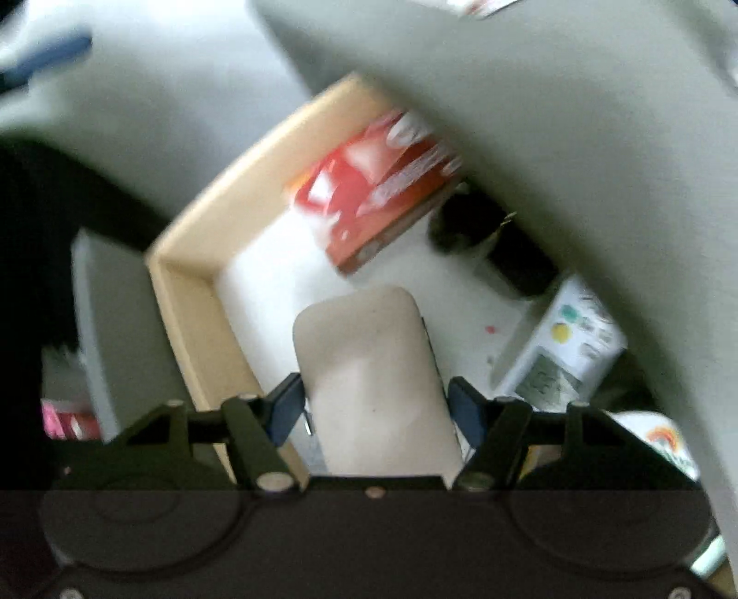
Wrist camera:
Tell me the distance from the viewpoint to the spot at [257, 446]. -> 7.1 centimetres or so.
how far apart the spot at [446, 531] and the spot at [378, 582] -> Looks like 1.4 centimetres.
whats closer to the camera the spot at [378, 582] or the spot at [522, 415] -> Pretty sure it's the spot at [378, 582].
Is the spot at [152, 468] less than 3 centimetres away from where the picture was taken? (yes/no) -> No.
